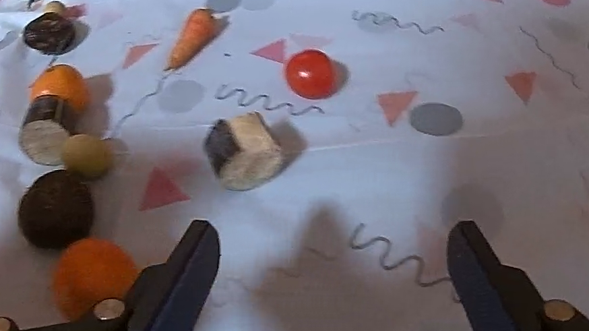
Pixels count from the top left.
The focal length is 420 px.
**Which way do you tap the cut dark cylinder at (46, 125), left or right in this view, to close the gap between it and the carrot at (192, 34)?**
right

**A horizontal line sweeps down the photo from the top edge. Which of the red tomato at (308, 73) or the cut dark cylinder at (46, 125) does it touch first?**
the red tomato

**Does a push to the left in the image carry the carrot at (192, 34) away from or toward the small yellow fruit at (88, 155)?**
toward

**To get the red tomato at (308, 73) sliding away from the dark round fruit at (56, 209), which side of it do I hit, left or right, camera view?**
left

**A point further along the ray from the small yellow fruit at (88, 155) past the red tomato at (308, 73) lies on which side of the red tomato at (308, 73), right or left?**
right

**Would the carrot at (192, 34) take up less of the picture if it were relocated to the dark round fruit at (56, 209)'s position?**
no

